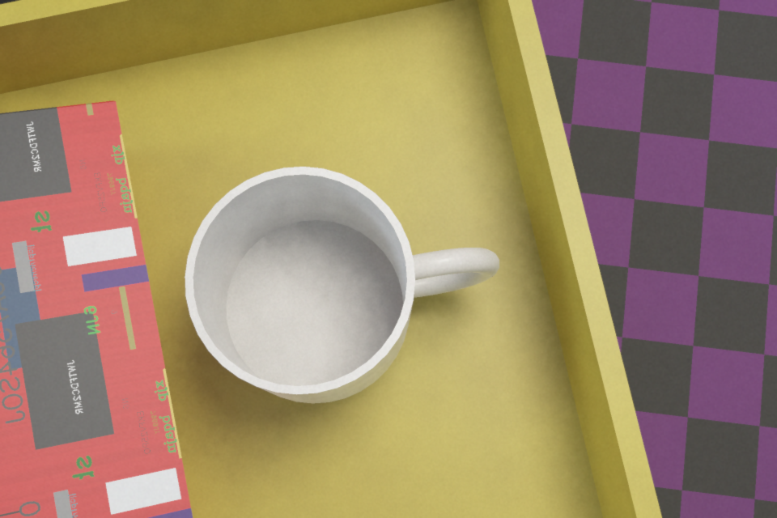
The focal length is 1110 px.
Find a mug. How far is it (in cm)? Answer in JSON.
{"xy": [312, 282], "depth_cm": 50.4}
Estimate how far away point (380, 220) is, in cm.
44.0
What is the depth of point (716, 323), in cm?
50.8
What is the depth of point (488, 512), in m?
0.491
